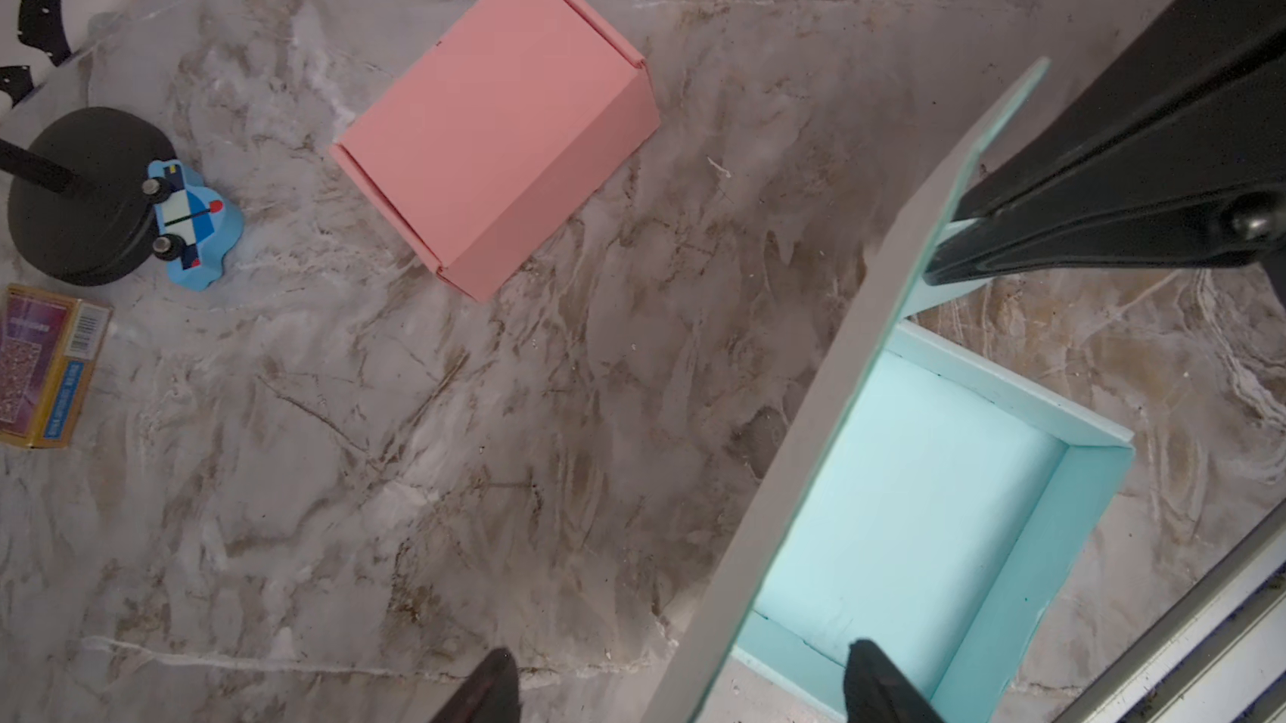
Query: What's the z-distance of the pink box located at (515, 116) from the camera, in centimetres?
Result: 27.2 cm
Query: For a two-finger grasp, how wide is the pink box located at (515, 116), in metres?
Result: 0.152 m
